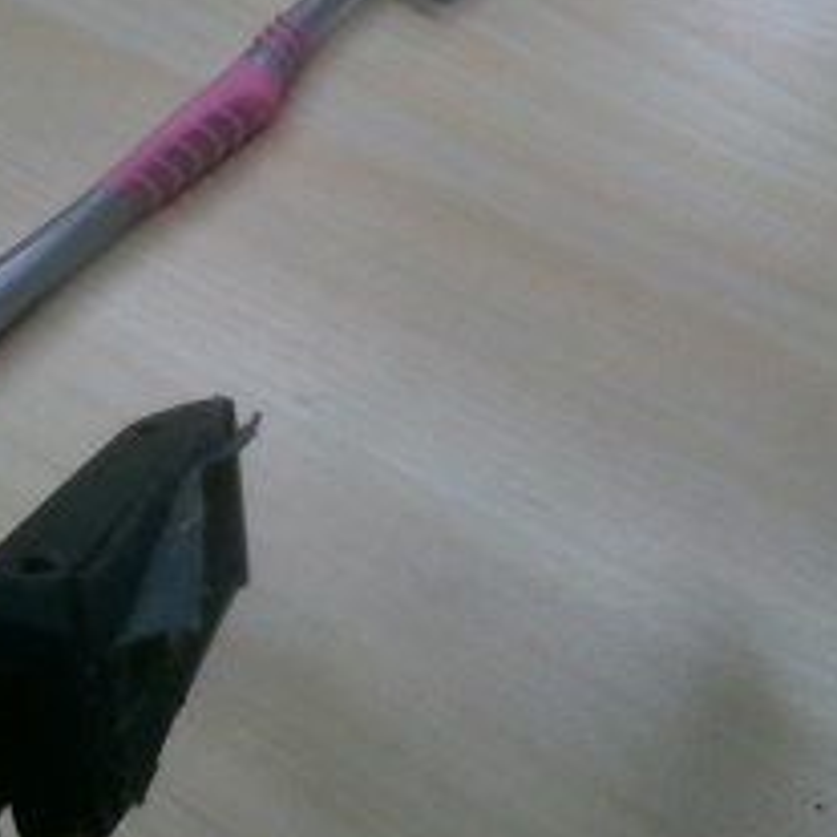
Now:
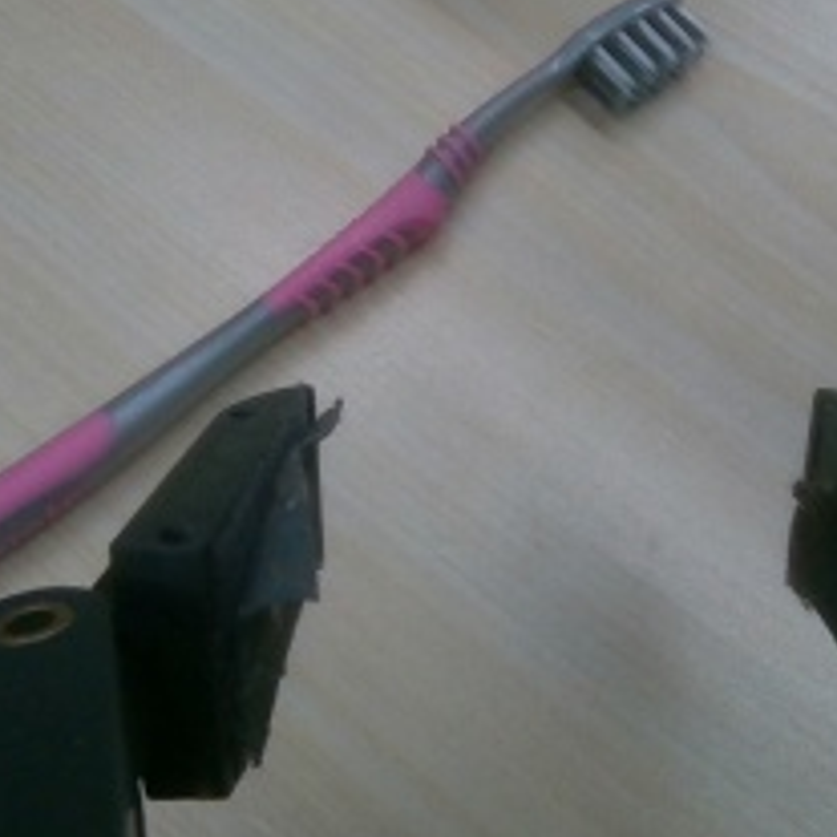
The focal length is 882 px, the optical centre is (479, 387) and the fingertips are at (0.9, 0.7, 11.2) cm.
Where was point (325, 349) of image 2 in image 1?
[178, 240]
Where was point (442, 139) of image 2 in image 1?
[269, 28]
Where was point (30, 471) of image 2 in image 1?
out of view
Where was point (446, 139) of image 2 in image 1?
[273, 28]
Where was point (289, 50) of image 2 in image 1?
out of view
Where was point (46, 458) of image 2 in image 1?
out of view
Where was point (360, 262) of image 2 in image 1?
[197, 141]
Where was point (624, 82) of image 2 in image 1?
out of view
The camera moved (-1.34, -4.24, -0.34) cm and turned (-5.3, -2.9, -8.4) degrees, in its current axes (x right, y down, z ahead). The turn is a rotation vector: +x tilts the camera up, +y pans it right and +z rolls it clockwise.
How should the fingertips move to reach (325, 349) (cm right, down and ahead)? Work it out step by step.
Same point in image 1: (178, 240)
Lens distortion: small
Corrected for the turn = (178, 240) rotated by (5.3, 2.9, 8.4) degrees = (252, 118)
Parallax in y = 118 - 349 = -231 px
Pixels from centre = 118 - 387 = -269 px
Depth = (focal length * move down - pixels from centre * move ahead) / parallax = (882 * (-4.24) - (-269) * (-0.34)) / (-231) = (-3739.68 - 91.46) / (-231) = -3831.14 / (-231) = 16.6 cm
Right of the camera = (x - centre x) * depth / focal length = (325 - 479) * 16.6 / 882 = -2.9 cm
Down from the camera = (y - centre y) * depth / focal length = (349 - 387) * 16.6 / 882 = -0.7 cm
From the fingertips = (right, down, depth) - fingertips = (-2.9, -0.7, 16.6) - (0.9, 0.7, 11.2) = (-3.8, -1.4, 5.4) cm
Would closing now pinch that exact spot? no
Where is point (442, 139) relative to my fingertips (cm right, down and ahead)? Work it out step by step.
Same point in image 1: (269, 28)
Lens distortion: small
Corrected for the turn = (269, 28) rotated by (5.3, 2.9, 8.4) degrees = (370, -92)
Parallax in y = -92 - 139 = -231 px
Pixels from centre = -92 - 387 = -479 px
Depth = (focal length * move down - pixels from centre * move ahead) / parallax = (882 * (-4.24) - (-479) * (-0.34)) / (-231) = (-3739.68 - 162.86) / (-231) = -3902.54 / (-231) = 16.9 cm
Right of the camera = (x - centre x) * depth / focal length = (442 - 479) * 16.9 / 882 = -0.7 cm
Down from the camera = (y - centre y) * depth / focal length = (139 - 387) * 16.9 / 882 = -4.8 cm
From the fingertips = (right, down, depth) - fingertips = (-0.7, -4.8, 16.9) - (0.9, 0.7, 11.2) = (-1.6, -5.5, 5.7) cm
Would closing now pinch that exact spot? no
